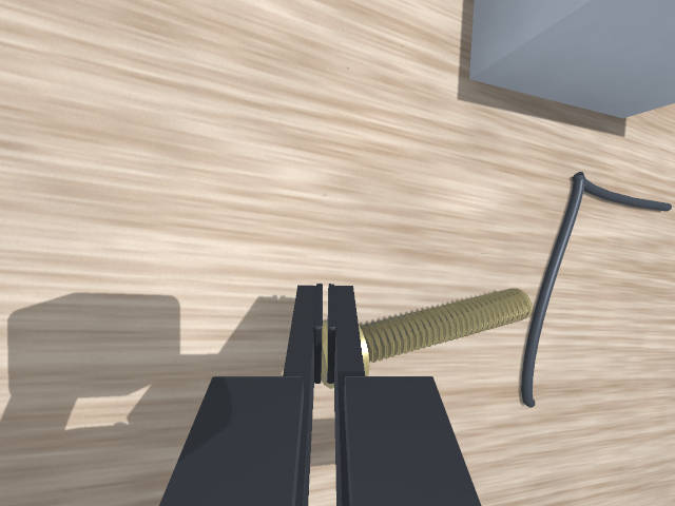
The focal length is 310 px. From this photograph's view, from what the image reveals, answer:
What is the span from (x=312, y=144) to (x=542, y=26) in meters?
0.095

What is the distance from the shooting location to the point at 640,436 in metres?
0.211

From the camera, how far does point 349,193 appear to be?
13.2 centimetres

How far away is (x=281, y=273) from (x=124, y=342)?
0.059m

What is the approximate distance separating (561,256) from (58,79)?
230 mm

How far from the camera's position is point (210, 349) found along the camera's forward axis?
11.7cm

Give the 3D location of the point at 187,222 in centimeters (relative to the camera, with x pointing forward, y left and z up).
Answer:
(11.2, 5.5, 1.1)

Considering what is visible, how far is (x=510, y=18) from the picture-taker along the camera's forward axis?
12.6 cm

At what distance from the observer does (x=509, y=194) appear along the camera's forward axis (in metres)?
0.161

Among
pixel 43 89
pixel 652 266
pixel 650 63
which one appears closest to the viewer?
pixel 43 89

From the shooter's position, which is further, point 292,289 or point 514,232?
point 514,232

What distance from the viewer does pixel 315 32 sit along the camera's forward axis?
12.3 cm

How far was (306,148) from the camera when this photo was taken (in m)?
0.125

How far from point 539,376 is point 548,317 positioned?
3.4 cm

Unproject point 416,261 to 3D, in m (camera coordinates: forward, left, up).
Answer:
(0.145, -0.037, -0.004)

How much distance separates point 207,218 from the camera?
0.375 feet

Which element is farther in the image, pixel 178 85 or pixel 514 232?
pixel 514 232
